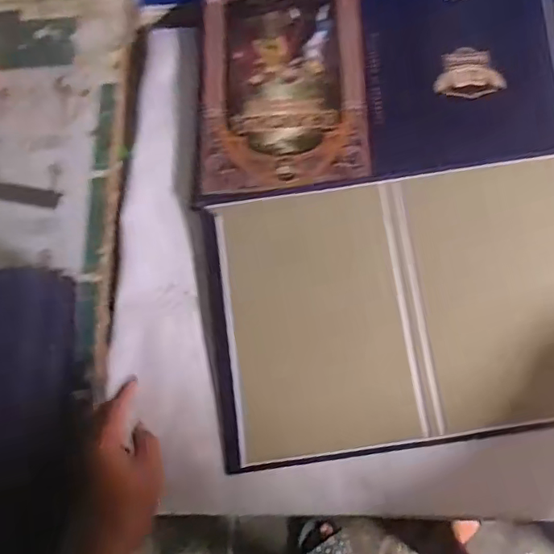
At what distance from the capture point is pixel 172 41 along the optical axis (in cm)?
69.9

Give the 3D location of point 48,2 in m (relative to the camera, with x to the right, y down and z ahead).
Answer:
(-0.284, -0.345, 0.704)

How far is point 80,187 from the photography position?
2.038ft

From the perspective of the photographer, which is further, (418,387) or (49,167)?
(49,167)

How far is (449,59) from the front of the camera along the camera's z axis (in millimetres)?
627

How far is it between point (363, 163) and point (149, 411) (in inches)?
14.19

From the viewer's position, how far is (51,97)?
2.149 ft

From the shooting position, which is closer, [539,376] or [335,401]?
[539,376]

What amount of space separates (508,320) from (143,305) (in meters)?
0.415

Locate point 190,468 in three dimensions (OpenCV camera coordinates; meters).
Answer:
(-0.087, 0.200, 0.547)

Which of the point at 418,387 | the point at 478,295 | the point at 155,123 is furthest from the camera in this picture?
the point at 155,123

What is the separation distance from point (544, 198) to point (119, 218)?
1.584ft

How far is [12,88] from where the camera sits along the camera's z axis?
2.188 feet

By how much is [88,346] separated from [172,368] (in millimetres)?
89

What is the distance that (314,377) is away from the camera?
64.7 centimetres

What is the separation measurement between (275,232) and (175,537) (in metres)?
1.019

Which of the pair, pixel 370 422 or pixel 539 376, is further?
pixel 370 422

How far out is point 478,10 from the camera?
0.641m

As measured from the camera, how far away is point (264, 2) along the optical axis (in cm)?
68.1

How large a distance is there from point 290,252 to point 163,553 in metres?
1.015

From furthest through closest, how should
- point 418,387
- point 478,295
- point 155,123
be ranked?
point 155,123 → point 478,295 → point 418,387

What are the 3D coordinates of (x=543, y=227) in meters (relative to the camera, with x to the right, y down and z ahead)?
(0.300, -0.055, 0.554)

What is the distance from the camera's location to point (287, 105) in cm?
63.4
